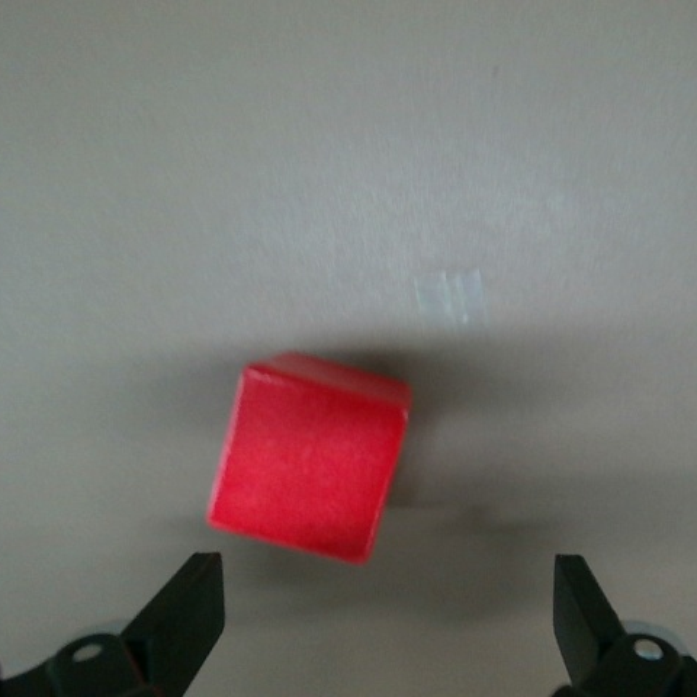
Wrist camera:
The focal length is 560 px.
How should the TCP move, along its own three axes, to reach the red block at (308, 458)? Answer: 0.023 metres left / 0.033 metres up / 0.000 metres back
